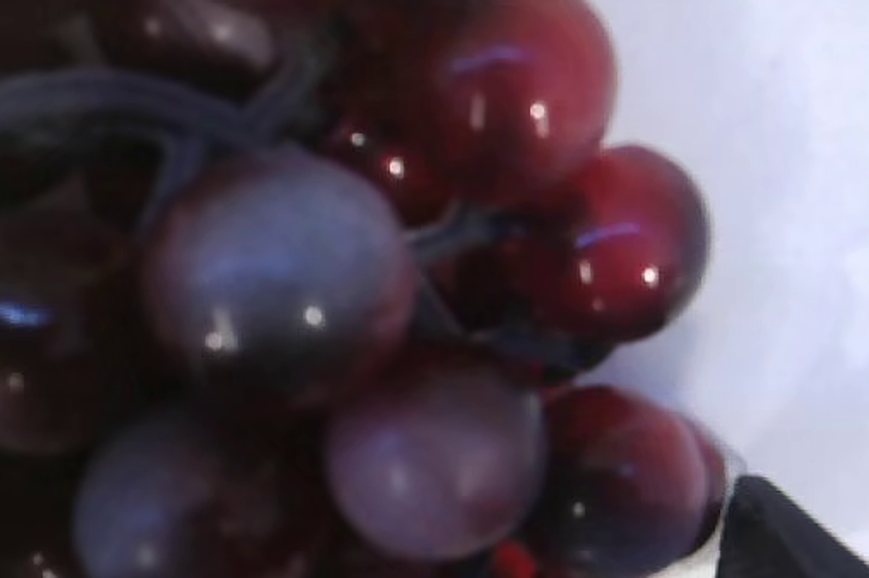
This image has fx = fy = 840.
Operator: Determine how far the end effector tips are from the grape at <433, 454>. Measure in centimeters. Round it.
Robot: I estimate 6 centimeters.
